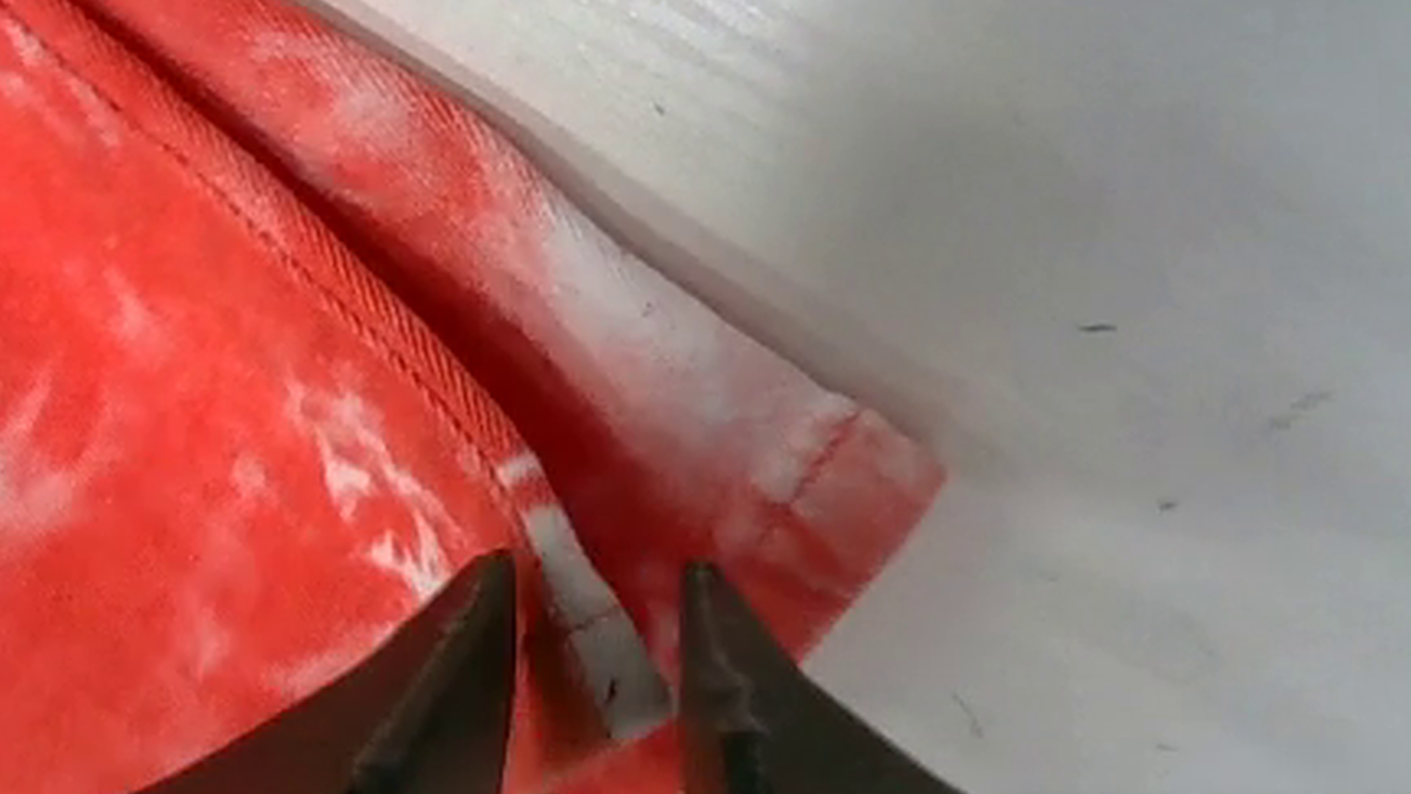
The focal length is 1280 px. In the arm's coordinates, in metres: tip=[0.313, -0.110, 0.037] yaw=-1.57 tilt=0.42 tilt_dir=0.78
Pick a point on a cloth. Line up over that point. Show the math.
Cloth: pixel (112, 334)
Spot straight below the gripper: (637, 504)
Error right in the image ≈ -0.074 m
Error up in the image ≈ 0.013 m
Image right, in the arm's axes = (cos(yaw), sin(yaw)) = (cos(-1.57), sin(-1.57)) = (0.001, -1.000)
Image up, in the arm's axes = (-sin(yaw), cos(yaw)) = (1.000, 0.001)
Move = error right × image right + error up × image up = -0.074 × (0.001, -1.000) + 0.013 × (1.000, 0.001) = (0.013, 0.074) m
Target = tip + move = (0.313, -0.110) + (0.013, 0.074) = (0.326, -0.036) m
Length of the move = √(0.013² + 0.074²) = 0.075 m
Lined up before the move (within 0.02 m)? 0.075 ≥ 0.02, so no
